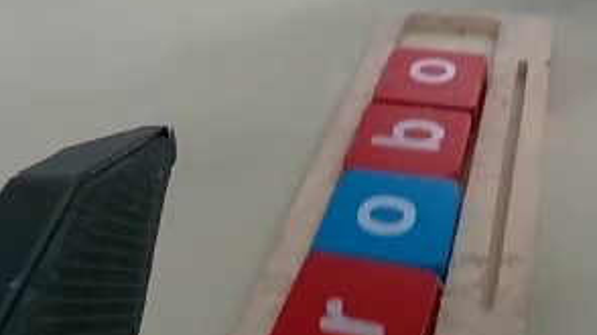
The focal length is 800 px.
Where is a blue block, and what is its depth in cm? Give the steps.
Location: (394, 218)
Opposite edges: (330, 203), (453, 232)
Apparent span = sqrt((453 - 330)^2 + (232 - 203)^2) = 126 px
True span ≈ 3.0 cm
Distance from the camera = focal length * true span / apparent span = 800 * 3.0 / 126 = 19.0 cm
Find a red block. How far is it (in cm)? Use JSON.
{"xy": [354, 327], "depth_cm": 15.6}
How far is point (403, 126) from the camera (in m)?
0.217
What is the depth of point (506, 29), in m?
0.274
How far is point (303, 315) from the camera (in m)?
0.159
